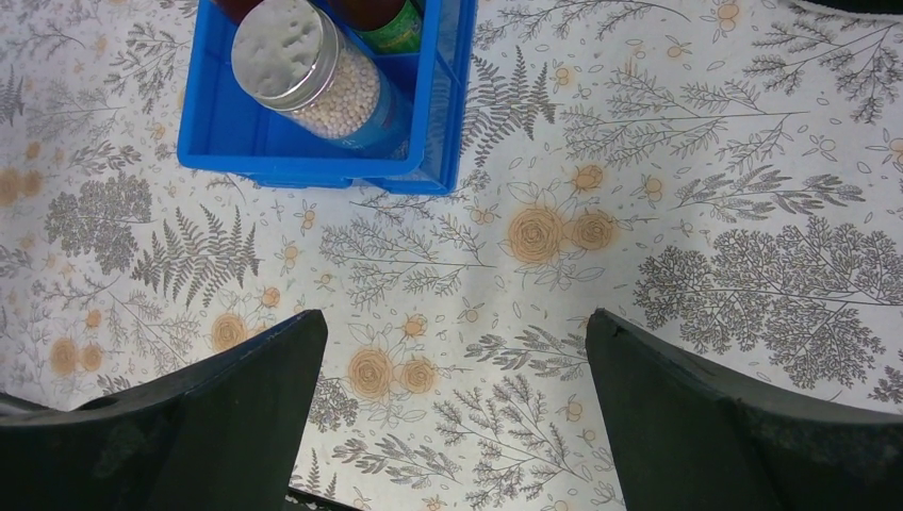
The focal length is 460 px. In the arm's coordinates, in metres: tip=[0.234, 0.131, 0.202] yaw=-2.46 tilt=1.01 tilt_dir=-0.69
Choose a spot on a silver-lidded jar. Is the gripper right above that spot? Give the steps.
Silver-lidded jar: at (302, 69)
Spot straight below the gripper: (538, 311)
Gap right in the image ≈ -0.091 m
Gap up in the image ≈ 0.121 m
Image right, in the arm's axes = (cos(yaw), sin(yaw)) = (cos(-2.46), sin(-2.46)) = (-0.777, -0.630)
Image up, in the arm's axes = (-sin(yaw), cos(yaw)) = (0.630, -0.777)
Move = gap right * image right + gap up * image up = -0.091 * (-0.777, -0.630) + 0.121 * (0.630, -0.777) = (0.147, -0.037) m
Goal = tip + move = (0.234, 0.131) + (0.147, -0.037) = (0.381, 0.094) m
Distance to move = sqrt(0.147^2 + (-0.037)^2) = 0.152 m
Lined up (within 0.02 m)? 0.152 >= 0.02, so no
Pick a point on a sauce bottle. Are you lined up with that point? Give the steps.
Sauce bottle: at (383, 21)
Spot straight below the gripper: (538, 311)
Gap right in the image ≈ -0.081 m
Gap up in the image ≈ 0.187 m
Image right, in the arm's axes = (cos(yaw), sin(yaw)) = (cos(-2.46), sin(-2.46)) = (-0.777, -0.630)
Image up, in the arm's axes = (-sin(yaw), cos(yaw)) = (0.630, -0.777)
Move = gap right * image right + gap up * image up = -0.081 * (-0.777, -0.630) + 0.187 * (0.630, -0.777) = (0.181, -0.094) m
Goal = tip + move = (0.234, 0.131) + (0.181, -0.094) = (0.415, 0.037) m
Distance to move = sqrt(0.181^2 + (-0.094)^2) = 0.204 m
Lined up (within 0.02 m)? 0.204 >= 0.02, so no
